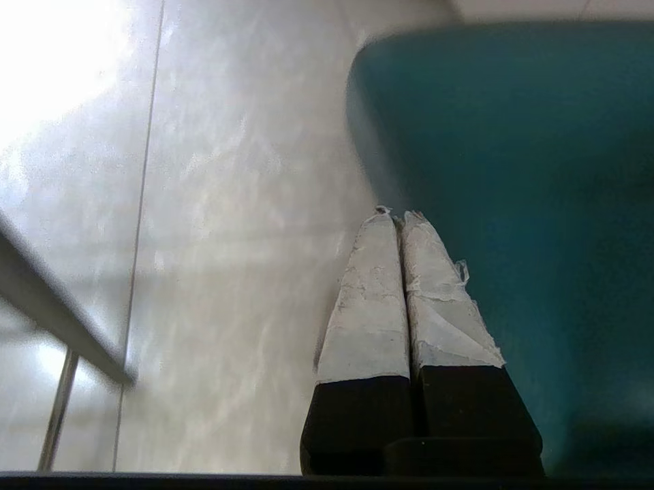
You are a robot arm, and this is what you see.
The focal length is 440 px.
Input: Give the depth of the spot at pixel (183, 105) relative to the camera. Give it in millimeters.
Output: 1190 mm
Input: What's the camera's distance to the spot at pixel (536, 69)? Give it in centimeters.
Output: 28.2 cm
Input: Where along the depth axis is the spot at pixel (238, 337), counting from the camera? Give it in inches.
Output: 31.5 in
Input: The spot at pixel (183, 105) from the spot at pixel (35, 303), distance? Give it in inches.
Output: 33.4 in
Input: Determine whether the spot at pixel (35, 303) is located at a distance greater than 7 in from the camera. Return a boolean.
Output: true
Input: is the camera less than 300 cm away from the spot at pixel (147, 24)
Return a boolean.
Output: true
